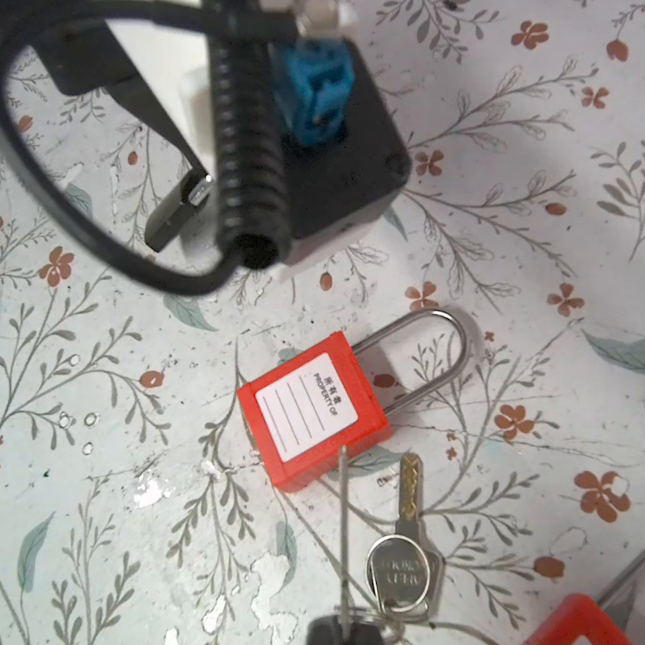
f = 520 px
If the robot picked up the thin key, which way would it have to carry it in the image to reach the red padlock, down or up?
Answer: Up.
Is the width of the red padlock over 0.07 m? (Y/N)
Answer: N.
